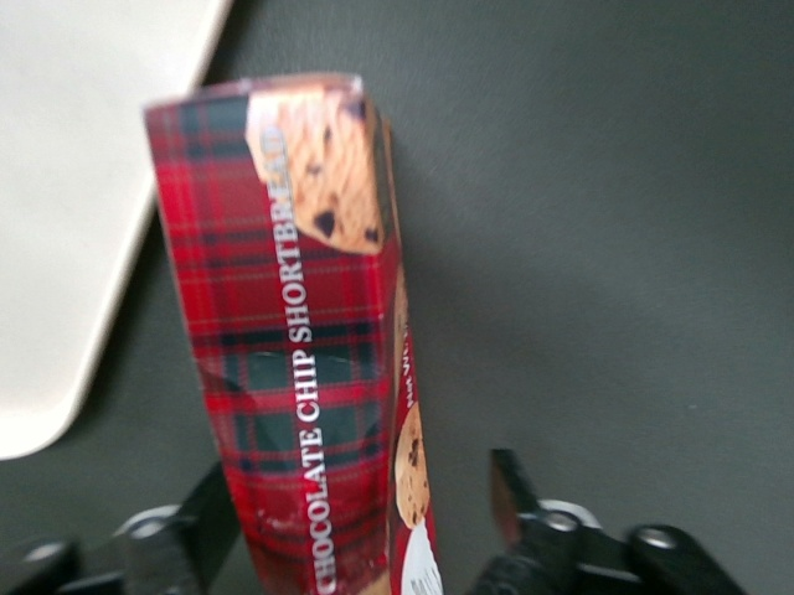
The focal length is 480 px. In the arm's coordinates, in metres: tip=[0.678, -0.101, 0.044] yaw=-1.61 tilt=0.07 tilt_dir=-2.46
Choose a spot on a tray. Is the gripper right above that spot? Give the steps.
Tray: at (63, 185)
Spot straight below the gripper: (364, 457)
Gap right in the picture ≈ -0.100 m
Gap up in the picture ≈ 0.092 m
Picture right, in the arm's axes = (cos(yaw), sin(yaw)) = (cos(-1.61), sin(-1.61)) = (-0.039, -0.999)
Picture up, in the arm's axes = (-sin(yaw), cos(yaw)) = (0.999, -0.039)
Move = gap right × picture right + gap up × picture up = -0.100 × (-0.039, -0.999) + 0.092 × (0.999, -0.039) = (0.096, 0.096) m
Goal = tip + move = (0.678, -0.101) + (0.096, 0.096) = (0.774, -0.005) m
Distance to move = √(0.096² + 0.096²) = 0.136 m
Lined up (within 0.02 m)? 0.136 ≥ 0.02, so no
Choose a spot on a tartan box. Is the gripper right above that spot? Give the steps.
Tartan box: at (304, 284)
Spot straight below the gripper: (364, 457)
Gap right in the picture ≈ -0.010 m
Gap up in the picture ≈ 0.070 m
Picture right, in the arm's axes = (cos(yaw), sin(yaw)) = (cos(-1.61), sin(-1.61)) = (-0.039, -0.999)
Picture up, in the arm's axes = (-sin(yaw), cos(yaw)) = (0.999, -0.039)
Move = gap right × picture right + gap up × picture up = -0.010 × (-0.039, -0.999) + 0.070 × (0.999, -0.039) = (0.070, 0.007) m
Goal = tip + move = (0.678, -0.101) + (0.070, 0.007) = (0.748, -0.094) m
Distance to move = √(0.070² + 0.007²) = 0.070 m
Lined up (within 0.02 m)? 0.070 ≥ 0.02, so no
